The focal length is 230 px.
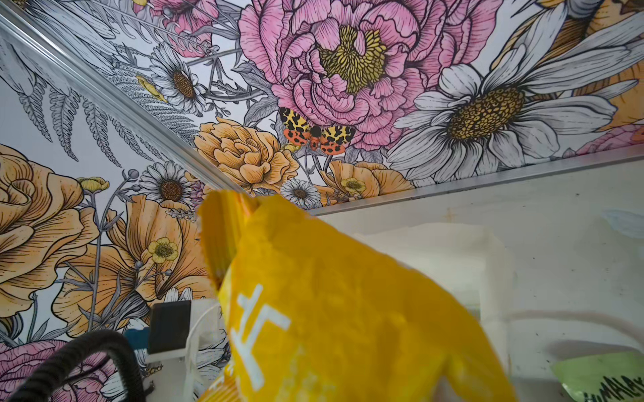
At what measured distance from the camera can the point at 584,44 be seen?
0.893 ft

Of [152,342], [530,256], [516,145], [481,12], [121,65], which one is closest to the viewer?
[152,342]

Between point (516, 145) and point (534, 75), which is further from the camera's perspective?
point (516, 145)

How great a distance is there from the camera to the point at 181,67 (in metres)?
0.419

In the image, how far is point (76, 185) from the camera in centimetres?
44.2

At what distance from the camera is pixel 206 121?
1.694 ft

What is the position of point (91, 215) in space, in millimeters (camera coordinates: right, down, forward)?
(-451, 4, 454)

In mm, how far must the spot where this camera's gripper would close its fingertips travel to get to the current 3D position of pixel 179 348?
117

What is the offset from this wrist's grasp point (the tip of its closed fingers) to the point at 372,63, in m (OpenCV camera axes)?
(0.087, -0.263, 0.246)

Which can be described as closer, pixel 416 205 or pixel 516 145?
pixel 516 145

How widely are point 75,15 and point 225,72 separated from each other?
254mm

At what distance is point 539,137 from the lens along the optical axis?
0.376 meters

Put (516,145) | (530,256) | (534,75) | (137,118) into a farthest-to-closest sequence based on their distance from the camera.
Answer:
(137,118)
(516,145)
(530,256)
(534,75)

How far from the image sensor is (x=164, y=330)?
15.7cm

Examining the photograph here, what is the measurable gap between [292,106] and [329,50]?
122 mm

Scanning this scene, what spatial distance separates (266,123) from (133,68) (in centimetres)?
27.1

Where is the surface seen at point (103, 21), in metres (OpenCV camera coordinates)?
(-0.358, -0.305, 0.381)

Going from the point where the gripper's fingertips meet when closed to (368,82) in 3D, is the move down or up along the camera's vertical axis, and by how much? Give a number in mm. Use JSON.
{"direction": "up", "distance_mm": 248}

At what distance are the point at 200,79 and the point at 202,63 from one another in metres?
0.035

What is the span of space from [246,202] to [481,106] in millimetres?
426

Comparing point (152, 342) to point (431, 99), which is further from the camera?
point (431, 99)

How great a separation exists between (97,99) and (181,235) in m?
0.321

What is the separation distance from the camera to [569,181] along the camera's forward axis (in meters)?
0.364

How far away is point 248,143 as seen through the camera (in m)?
0.546

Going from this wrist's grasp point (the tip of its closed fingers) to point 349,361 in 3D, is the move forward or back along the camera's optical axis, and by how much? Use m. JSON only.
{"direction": "back", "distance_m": 0.038}

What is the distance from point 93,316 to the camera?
0.436m

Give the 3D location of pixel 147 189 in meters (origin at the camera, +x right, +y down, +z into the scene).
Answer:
(-0.401, -0.054, 0.537)
